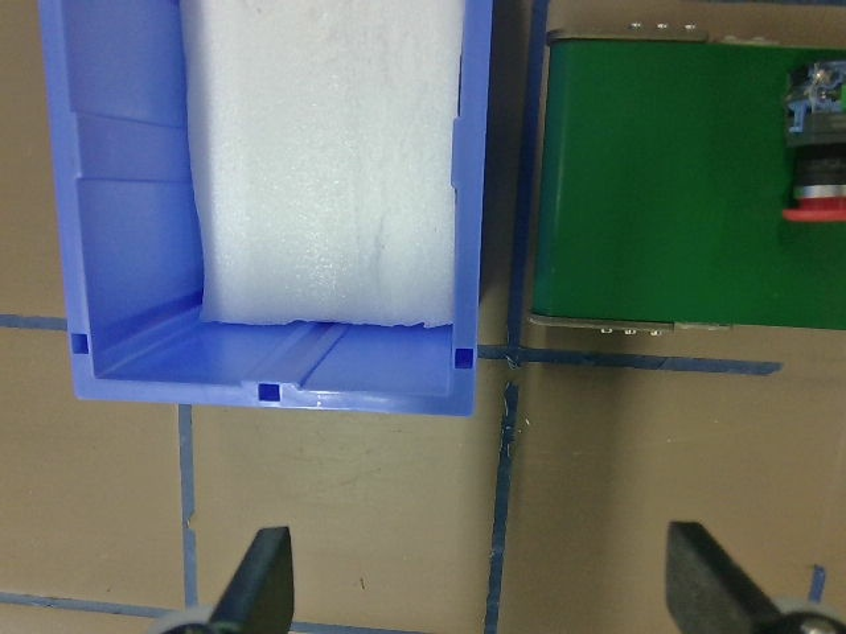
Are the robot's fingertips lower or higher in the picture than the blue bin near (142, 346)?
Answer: lower
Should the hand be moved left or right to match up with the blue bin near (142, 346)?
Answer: left
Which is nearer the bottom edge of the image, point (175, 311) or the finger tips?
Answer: the finger tips
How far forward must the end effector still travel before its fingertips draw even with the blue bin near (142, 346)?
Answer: 189 mm
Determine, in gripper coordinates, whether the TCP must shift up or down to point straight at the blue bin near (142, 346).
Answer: up
